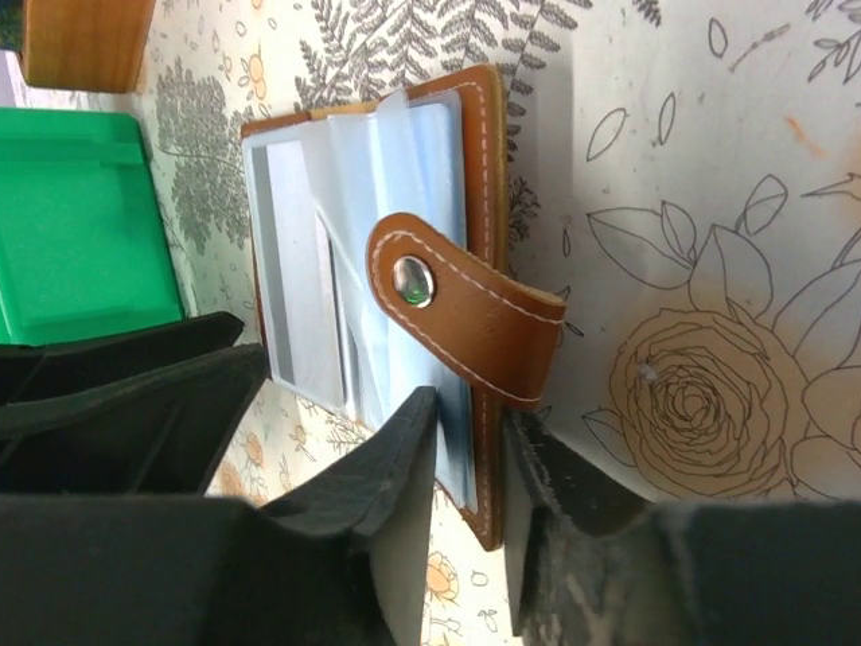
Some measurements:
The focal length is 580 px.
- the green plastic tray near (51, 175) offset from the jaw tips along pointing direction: 0.16 m.
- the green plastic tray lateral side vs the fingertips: Left.
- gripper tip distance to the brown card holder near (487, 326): 0.04 m.
